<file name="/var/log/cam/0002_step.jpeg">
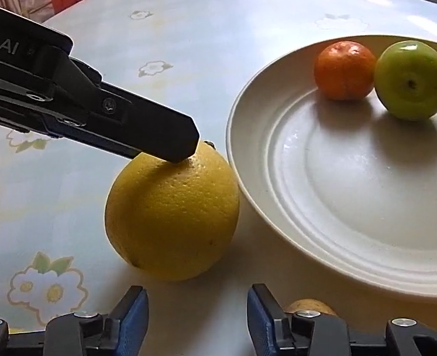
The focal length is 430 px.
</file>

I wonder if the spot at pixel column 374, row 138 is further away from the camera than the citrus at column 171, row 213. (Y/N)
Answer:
Y
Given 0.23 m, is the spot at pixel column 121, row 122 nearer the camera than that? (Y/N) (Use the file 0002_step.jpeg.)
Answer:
Y
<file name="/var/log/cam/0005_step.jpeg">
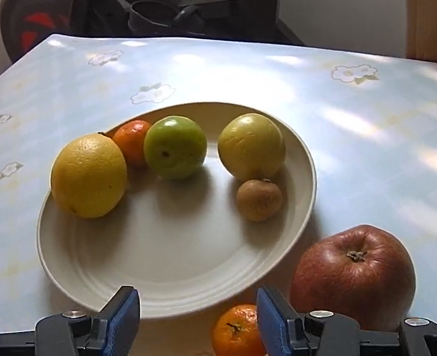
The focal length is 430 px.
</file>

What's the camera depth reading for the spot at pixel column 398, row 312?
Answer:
0.190 m
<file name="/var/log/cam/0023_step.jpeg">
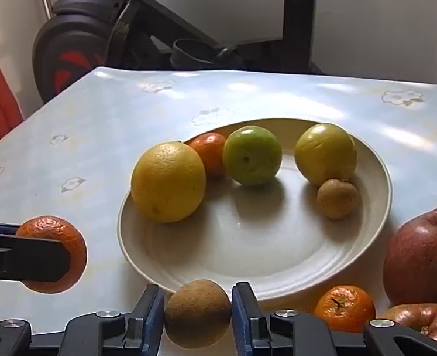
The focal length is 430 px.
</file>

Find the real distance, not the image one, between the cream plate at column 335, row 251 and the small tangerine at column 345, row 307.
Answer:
0.065 m
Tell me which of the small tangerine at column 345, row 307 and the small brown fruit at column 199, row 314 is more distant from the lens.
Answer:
the small tangerine
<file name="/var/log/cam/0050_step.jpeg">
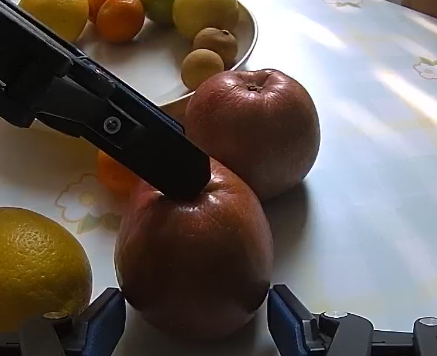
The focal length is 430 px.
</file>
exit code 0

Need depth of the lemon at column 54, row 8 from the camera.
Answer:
0.286 m
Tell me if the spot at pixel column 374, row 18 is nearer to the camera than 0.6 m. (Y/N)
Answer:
Y
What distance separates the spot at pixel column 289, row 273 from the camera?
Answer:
0.190 m
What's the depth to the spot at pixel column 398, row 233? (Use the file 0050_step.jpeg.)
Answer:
0.202 m
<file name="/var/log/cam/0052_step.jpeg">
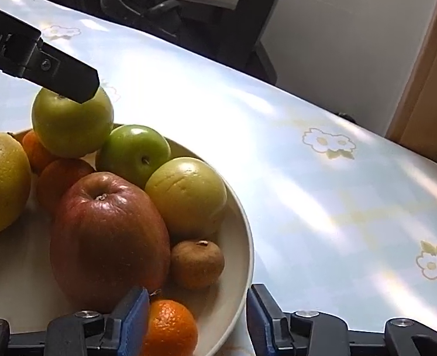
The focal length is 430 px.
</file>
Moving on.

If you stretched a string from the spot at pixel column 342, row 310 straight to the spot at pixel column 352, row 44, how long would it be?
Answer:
0.859 m
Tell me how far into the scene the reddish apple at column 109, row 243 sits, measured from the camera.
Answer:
0.187 m
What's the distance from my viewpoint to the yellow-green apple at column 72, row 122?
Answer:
0.225 m
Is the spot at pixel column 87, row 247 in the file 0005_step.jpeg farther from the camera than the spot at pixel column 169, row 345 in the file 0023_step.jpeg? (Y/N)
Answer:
Y
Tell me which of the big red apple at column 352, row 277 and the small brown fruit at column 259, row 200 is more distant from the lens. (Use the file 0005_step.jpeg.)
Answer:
the small brown fruit
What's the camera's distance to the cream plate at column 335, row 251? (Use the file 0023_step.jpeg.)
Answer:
0.276 m
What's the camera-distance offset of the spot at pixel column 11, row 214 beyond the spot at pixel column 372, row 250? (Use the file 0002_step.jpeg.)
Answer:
0.052 m
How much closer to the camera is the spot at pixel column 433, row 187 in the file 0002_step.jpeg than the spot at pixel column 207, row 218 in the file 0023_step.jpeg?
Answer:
0.123 m
